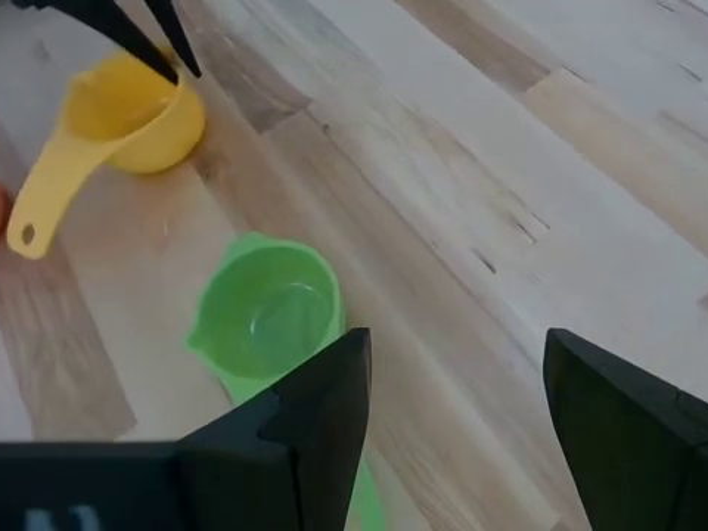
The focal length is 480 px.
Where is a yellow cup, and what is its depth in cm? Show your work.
Location: (140, 140)
Endpoints: (20, 193), (185, 79)
Span in pixels = √((185 − 20)² + (193 − 79)²) = 201 px
Actual span ≈ 10.5 cm
Depth = focal length × actual span ÷ span in pixels = 480 × 10.5 ÷ 201 = 25.1 cm
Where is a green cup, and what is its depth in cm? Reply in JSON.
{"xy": [272, 316], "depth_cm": 23.8}
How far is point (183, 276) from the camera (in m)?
0.262
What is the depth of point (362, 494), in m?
0.202
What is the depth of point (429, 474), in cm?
20.4
